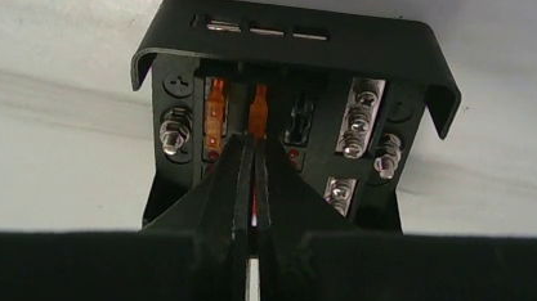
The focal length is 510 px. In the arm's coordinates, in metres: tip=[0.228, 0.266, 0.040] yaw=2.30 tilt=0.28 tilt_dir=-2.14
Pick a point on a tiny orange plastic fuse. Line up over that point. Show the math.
Tiny orange plastic fuse: at (215, 103)
Spot straight below the gripper: (247, 128)
Error right in the image ≈ -0.008 m
Error up in the image ≈ 0.010 m
Image right, in the arm's axes = (cos(yaw), sin(yaw)) = (cos(2.30), sin(2.30)) = (-0.666, 0.746)
Image up, in the arm's axes = (-sin(yaw), cos(yaw)) = (-0.746, -0.666)
Move = error right · image right + error up · image up = -0.008 · (-0.666, 0.746) + 0.010 · (-0.746, -0.666) = (-0.002, -0.013) m
Goal = tip + move = (0.228, 0.266) + (-0.002, -0.013) = (0.226, 0.253) m
Distance to move = √((-0.002)² + (-0.013)²) = 0.013 m
Lined up before the move (within 0.02 m)? 0.013 < 0.02, so yes
